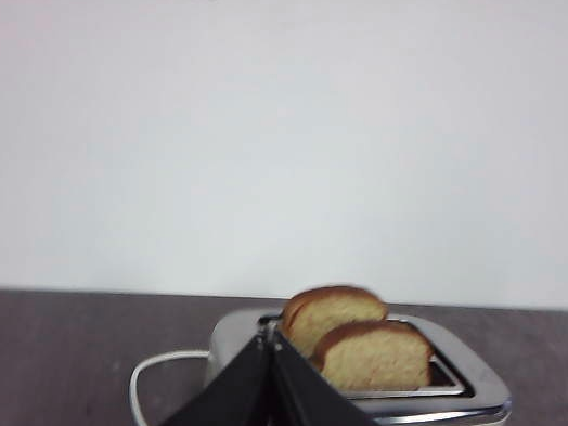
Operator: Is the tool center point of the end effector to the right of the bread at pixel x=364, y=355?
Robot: no
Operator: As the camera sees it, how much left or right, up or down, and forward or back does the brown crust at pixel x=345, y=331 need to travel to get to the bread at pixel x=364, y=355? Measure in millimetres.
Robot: 15 millimetres to the right, 19 millimetres down and 1 millimetre forward
